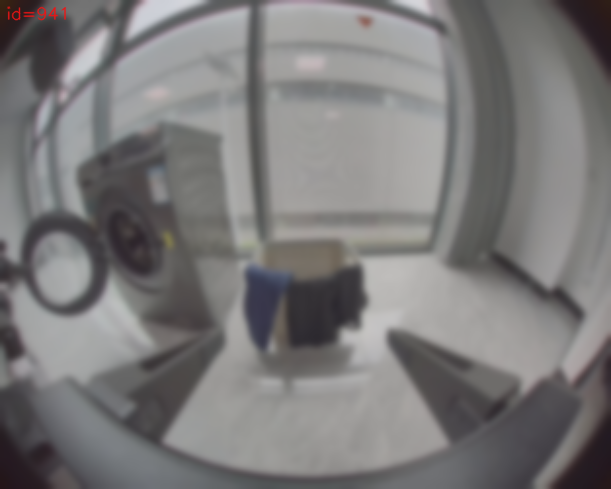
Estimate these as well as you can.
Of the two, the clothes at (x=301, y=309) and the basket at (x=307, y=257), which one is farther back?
the basket
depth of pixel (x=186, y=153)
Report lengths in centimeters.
45.2 centimetres
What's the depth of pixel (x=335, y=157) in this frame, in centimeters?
110.7 centimetres
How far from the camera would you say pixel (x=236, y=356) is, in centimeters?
59.8 centimetres
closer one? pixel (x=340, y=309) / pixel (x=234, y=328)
pixel (x=340, y=309)
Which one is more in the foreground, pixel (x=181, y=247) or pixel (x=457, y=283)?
pixel (x=181, y=247)
